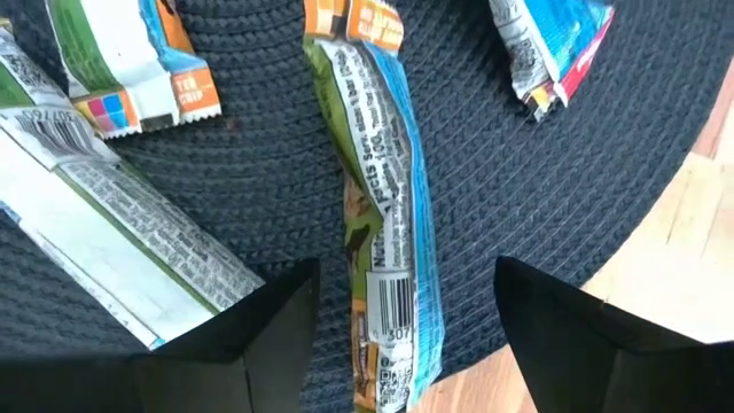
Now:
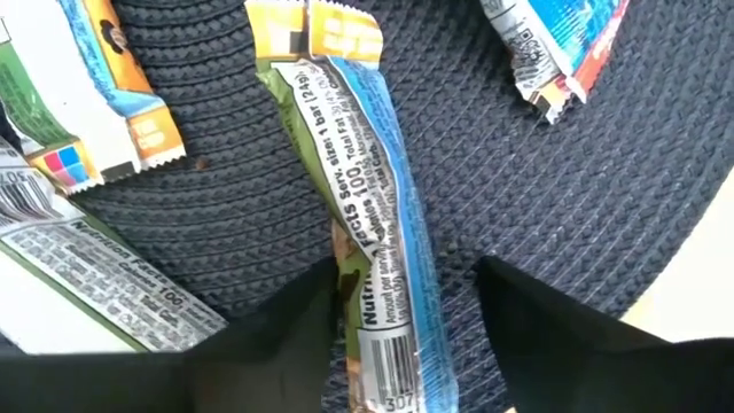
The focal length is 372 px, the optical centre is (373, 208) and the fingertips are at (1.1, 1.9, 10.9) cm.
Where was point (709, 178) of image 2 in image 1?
[657, 180]
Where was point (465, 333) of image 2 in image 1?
[450, 294]
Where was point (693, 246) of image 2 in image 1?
[641, 236]
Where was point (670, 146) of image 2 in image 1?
[630, 151]
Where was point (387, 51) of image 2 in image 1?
[405, 43]
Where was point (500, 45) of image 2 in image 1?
[502, 50]
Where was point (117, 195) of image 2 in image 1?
[150, 145]
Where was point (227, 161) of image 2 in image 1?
[255, 124]
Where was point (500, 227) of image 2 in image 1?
[487, 205]
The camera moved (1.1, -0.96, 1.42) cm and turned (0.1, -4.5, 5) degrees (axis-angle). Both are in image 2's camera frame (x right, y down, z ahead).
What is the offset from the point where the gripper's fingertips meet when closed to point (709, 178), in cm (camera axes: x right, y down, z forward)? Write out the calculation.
In image 1: (657, 180)
Lens distortion: small
Corrected for the turn = (657, 180) rotated by (-0.1, 4.5, -5) degrees = (702, 151)
Disparity in y = 151 - 178 = -27 px
Pixels from centre = 151 - 208 = -57 px
Depth = (focal length * move down - pixels from centre * move ahead) / disparity = (372 * (-0.96) - (-57) * 1.42) / (-27) = (-357.12 - (-80.94)) / (-27) = -276.18 / (-27) = 10.2 cm
Right of the camera ≈ 9.4 cm
Down from the camera ≈ -0.8 cm
Offset = (right, down, depth) - fingertips = (9.4, -0.8, 10.2) - (1.1, 1.9, 10.9) = (8.3, -2.7, -0.7) cm
If I closed now, would that point be between the fingertips? no
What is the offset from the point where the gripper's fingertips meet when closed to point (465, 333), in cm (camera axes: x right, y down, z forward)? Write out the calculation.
In image 1: (450, 294)
Lens distortion: small
Corrected for the turn = (450, 294) rotated by (-0.1, 4.5, -5) degrees = (488, 288)
Disparity in y = 288 - 333 = -45 px
Pixels from centre = 288 - 208 = 80 px
Depth = (focal length * move down - pixels from centre * move ahead) / disparity = (372 * (-0.96) - 80 * 1.42) / (-45) = (-357.12 - 113.6) / (-45) = -470.72 / (-45) = 10.5 cm
Right of the camera = (x - centre x) * depth / focal length = (465 - 373) * 10.5 / 372 = 2.6 cm
Down from the camera = (y - centre y) * depth / focal length = (333 - 208) * 10.5 / 372 = 3.5 cm
Offset = (right, down, depth) - fingertips = (2.6, 3.5, 10.5) - (1.1, 1.9, 10.9) = (1.5, 1.6, -0.4) cm
If I closed now, would that point be between the fingertips? maybe
